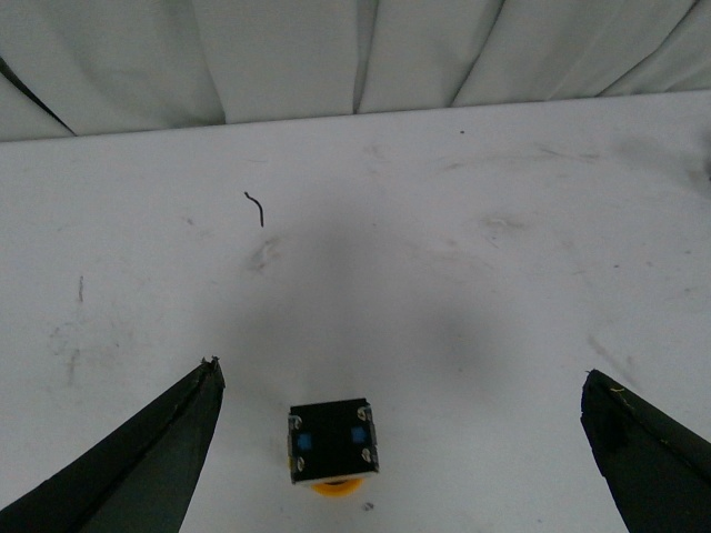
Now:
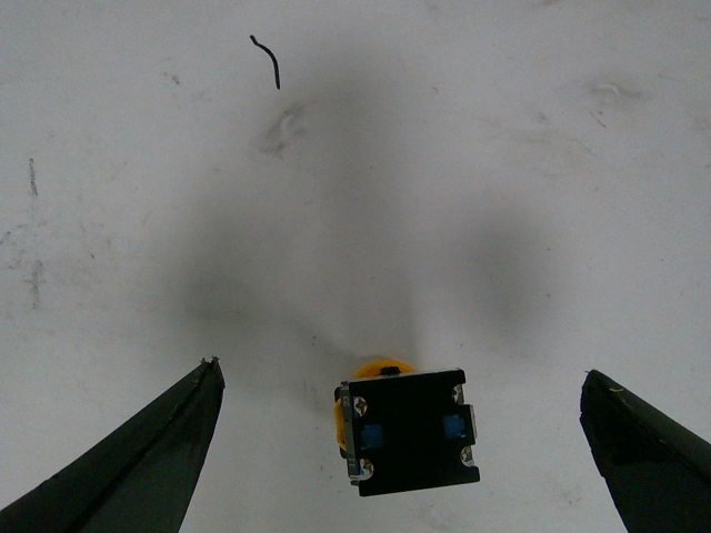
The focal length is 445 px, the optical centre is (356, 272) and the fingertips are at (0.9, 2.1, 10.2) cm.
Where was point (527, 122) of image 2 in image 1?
[440, 246]
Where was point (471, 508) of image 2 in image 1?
out of view
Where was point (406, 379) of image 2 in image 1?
[328, 404]
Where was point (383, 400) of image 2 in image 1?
[313, 417]
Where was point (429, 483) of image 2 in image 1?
[341, 473]
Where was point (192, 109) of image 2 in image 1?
[200, 241]
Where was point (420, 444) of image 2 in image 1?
[335, 447]
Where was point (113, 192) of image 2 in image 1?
[138, 299]
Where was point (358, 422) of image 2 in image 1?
[295, 433]
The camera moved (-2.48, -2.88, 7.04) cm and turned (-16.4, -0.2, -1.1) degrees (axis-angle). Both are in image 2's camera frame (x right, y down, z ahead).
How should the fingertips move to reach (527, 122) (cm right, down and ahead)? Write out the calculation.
In image 1: (440, 246)
Lens distortion: small
Without the rotation = (440, 246) rotated by (16.4, 0.2, 1.1) degrees = (449, 114)
Disparity in x = 449 - 527 = -78 px
Pixels from centre = 449 - 356 = 93 px
Depth = (focal length · move right - pixels from centre · move ahead) / disparity = (445 · (-2.48) - 93 · 7.04) / (-78) = (-1103.6 - 654.72) / (-78) = -1758.32 / (-78) = 22.5 cm
Right of the camera = (x - centre x) · depth / focal length = (527 - 356) · 22.5 / 445 = 8.6 cm
Down from the camera = (y - centre y) · depth / focal length = (122 - 272) · 22.5 / 445 = -7.6 cm
From the fingertips = (right, down, depth) - fingertips = (8.6, -7.6, 22.5) - (0.9, 2.1, 10.2) = (7.7, -9.7, 12.3) cm
Between the fingers? no
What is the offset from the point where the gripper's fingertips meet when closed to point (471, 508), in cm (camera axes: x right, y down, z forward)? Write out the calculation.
In image 1: out of view, so can't triangulate
Depth ≈ 18.3 cm
Right of the camera = (x - centre x) · depth / focal length = (471 - 356) · 18.3 / 445 = 4.7 cm
Down from the camera = (y - centre y) · depth / focal length = (508 - 272) · 18.3 / 445 = 9.7 cm
From the fingertips = (right, down, depth) - fingertips = (4.7, 9.7, 18.3) - (0.9, 2.1, 10.2) = (3.8, 7.6, 8.1) cm
Between the fingers? no
